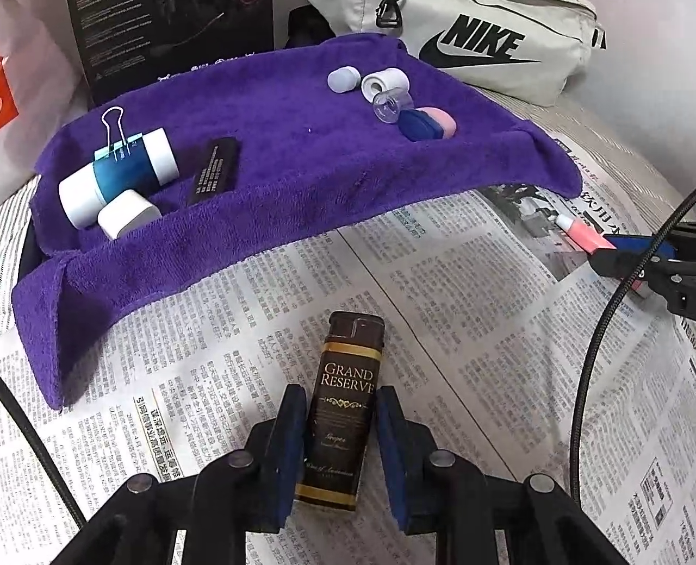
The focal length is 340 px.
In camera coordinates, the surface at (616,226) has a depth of 20.7 cm.
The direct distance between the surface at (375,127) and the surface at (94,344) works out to 22.9 cm.
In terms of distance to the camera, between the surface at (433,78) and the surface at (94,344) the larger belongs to the surface at (433,78).
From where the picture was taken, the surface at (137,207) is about 13.8 cm away.
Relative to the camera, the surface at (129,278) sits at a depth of 12.6 cm.
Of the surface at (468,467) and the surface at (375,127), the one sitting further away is the surface at (375,127).
